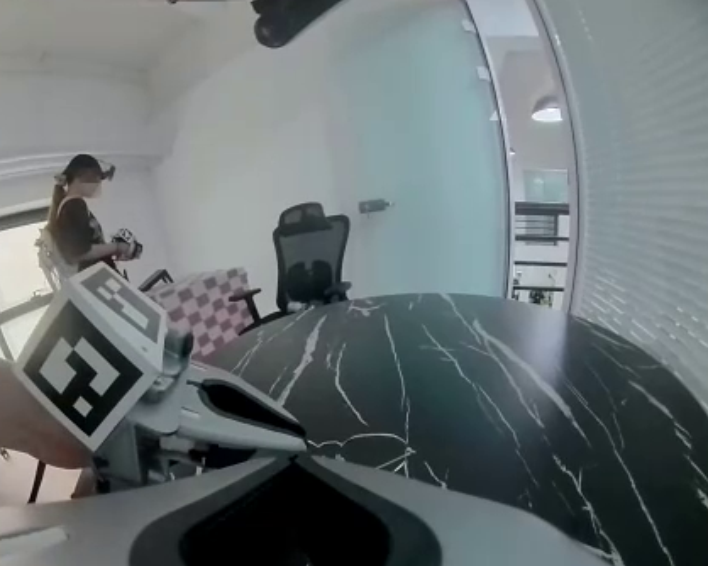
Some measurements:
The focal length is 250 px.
Prompt: What is the depth separation between the surface at (234, 373) and the surface at (154, 277), the farther of the two? In feet, please. Round it.
Response: 3

